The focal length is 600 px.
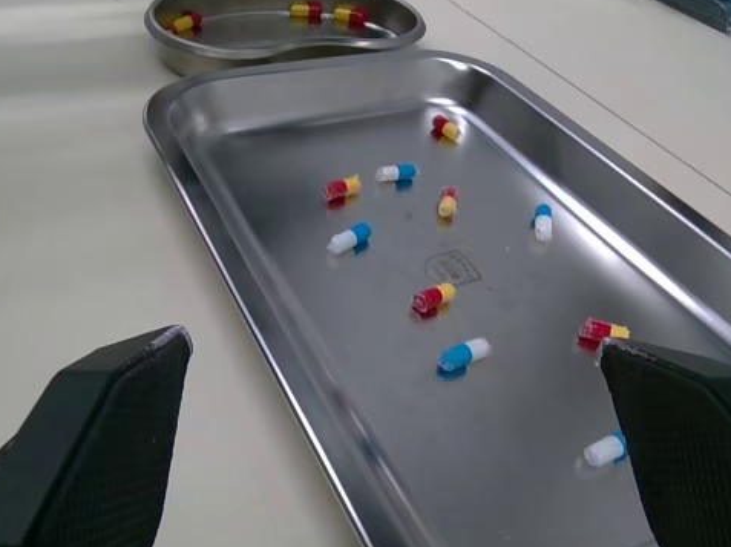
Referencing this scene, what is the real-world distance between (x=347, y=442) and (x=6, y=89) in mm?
289

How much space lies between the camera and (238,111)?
0.314 m

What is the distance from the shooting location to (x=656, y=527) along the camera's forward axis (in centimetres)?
8.3

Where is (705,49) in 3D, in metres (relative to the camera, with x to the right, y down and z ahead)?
(0.283, -0.186, 0.505)

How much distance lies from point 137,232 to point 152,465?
0.631 ft

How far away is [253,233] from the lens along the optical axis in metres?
0.262

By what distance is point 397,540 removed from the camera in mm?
145

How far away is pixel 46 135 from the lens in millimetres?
296

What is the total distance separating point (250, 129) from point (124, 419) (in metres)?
0.265

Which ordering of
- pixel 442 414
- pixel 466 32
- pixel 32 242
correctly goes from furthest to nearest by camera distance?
pixel 466 32, pixel 32 242, pixel 442 414

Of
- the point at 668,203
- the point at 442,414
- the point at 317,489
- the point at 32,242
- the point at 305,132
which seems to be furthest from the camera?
the point at 305,132

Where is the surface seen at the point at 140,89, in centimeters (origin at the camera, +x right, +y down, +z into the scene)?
(-12.8, -10.4, 33.7)

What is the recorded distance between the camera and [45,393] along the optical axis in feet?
0.223

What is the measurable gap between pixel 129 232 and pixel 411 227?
0.127 m

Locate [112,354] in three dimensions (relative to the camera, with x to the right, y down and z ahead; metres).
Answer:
(-0.035, 0.011, 0.079)

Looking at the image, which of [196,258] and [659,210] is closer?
[196,258]

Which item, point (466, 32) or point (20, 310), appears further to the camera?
point (466, 32)

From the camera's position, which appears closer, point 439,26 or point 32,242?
point 32,242

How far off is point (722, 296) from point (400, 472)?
167mm

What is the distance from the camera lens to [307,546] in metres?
0.165

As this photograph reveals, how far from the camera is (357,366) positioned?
0.710ft

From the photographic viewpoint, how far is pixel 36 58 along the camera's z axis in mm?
349

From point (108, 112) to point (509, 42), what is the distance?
0.293 m
